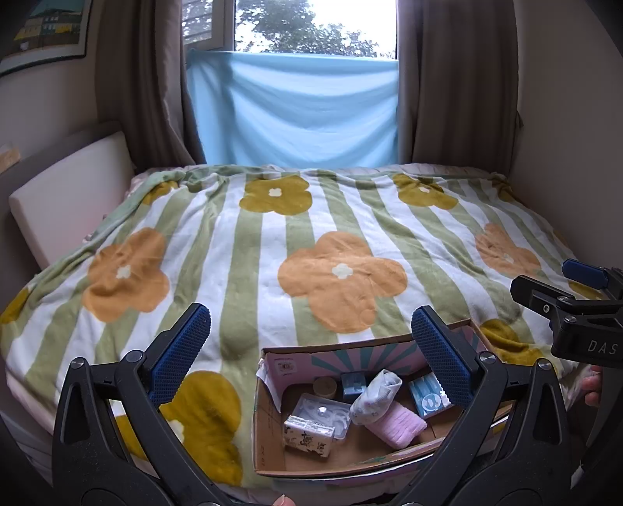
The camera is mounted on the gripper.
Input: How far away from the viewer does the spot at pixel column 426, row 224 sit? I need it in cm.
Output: 67.8 centimetres
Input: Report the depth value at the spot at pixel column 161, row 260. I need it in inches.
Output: 20.6 inches
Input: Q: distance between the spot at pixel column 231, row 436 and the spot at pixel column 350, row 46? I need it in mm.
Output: 1520 millimetres
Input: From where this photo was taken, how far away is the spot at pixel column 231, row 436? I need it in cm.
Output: 24.2 centimetres
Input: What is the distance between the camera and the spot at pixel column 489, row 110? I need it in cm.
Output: 91.5 centimetres
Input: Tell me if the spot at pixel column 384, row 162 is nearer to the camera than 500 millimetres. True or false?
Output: false
